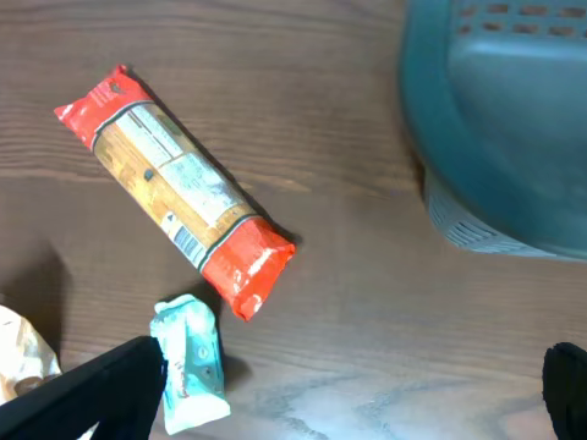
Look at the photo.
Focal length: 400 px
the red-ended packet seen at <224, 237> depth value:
376 millimeters.
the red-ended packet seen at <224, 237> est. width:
80 millimeters.
